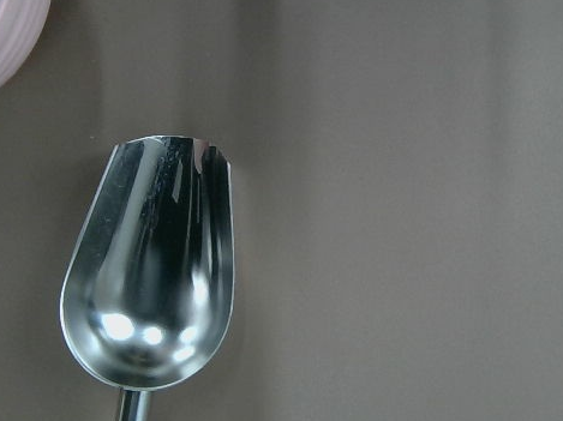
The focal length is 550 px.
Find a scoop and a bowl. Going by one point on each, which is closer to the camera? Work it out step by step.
Scoop: pixel (149, 271), depth: about 32.3 cm
Bowl: pixel (29, 7), depth: about 27.6 cm
Compare the depths: 27.6 < 32.3
Closer: bowl
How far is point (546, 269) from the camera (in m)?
0.344
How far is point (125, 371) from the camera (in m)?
0.316
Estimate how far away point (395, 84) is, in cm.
34.0
